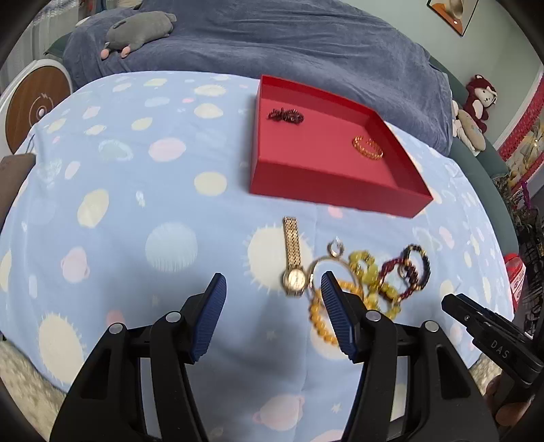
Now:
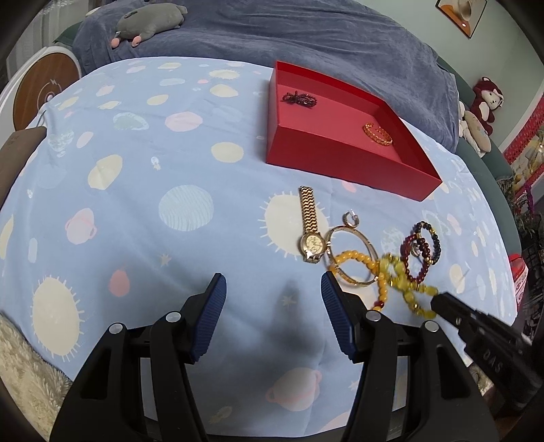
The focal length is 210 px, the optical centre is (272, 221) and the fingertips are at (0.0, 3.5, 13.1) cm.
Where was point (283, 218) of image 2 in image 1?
[266, 254]
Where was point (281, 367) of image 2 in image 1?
[265, 393]
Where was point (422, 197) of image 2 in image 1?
[413, 214]
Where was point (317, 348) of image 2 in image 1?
[299, 376]
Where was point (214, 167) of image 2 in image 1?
[196, 202]
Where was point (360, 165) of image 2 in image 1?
[346, 191]
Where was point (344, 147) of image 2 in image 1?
[328, 176]
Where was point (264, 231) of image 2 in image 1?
[247, 268]
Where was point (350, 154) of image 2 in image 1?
[335, 183]
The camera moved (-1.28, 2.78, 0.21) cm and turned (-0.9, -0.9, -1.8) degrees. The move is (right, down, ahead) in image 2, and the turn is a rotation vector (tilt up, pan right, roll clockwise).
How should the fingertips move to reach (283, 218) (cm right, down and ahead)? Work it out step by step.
Same point in image 1: (266, 254)
Lens distortion: small
Corrected for the turn = (266, 254) rotated by (0.9, 0.9, 1.8) degrees = (268, 250)
Shift in y = 250 − 218 = 32 px
Pixels from centre = 250 − 221 = 29 px
Depth = (focal length × move down − pixels from centre × move ahead) / shift = (210 × 2.78 − 29 × 0.21) / 32 = (583.8 − 6.09) / 32 = 577.71 / 32 = 18.1 cm
Right of the camera = (x − centre x) × depth / focal length = (283 − 272) × 18.1 / 210 = 0.9 cm
Down from the camera = (y − centre y) × depth / focal length = (218 − 221) × 18.1 / 210 = -0.3 cm
Offset = (right, down, depth) − fingertips = (0.9, -0.3, 18.1) − (0.0, 3.5, 13.1) = (0.9, -3.8, 5.0) cm
Is that point where the fingertips would close? no
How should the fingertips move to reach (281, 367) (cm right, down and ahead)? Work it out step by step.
Same point in image 1: (265, 393)
Lens distortion: too large to triangulate
Depth ≈ 11.6 cm
Right of the camera ≈ 0.6 cm
Down from the camera ≈ 9.8 cm
Offset = (right, down, depth) − fingertips = (0.6, 9.8, 11.6) − (0.0, 3.5, 13.1) = (0.6, 6.3, -1.5) cm
Is that point where the fingertips would close? no
